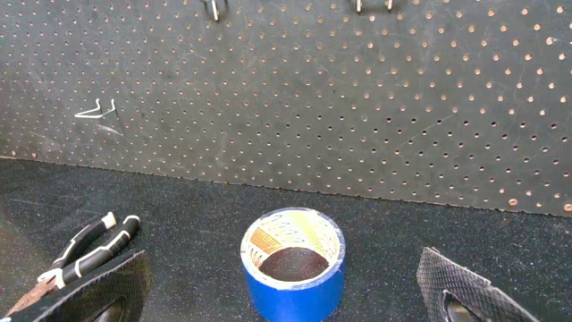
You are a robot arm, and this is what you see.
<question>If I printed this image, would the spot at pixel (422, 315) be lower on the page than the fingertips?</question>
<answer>yes</answer>
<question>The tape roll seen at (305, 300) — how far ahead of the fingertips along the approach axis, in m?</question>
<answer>around 0.071 m</answer>
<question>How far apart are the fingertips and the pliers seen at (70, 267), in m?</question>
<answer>around 0.312 m</answer>
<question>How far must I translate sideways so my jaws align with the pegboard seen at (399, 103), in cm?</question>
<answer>right 12.1 cm</answer>
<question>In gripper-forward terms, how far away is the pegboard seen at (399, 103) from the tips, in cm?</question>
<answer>around 23.9 cm</answer>
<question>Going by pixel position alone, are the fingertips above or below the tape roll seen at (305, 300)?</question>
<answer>above</answer>
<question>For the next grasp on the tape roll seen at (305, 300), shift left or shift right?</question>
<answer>right</answer>
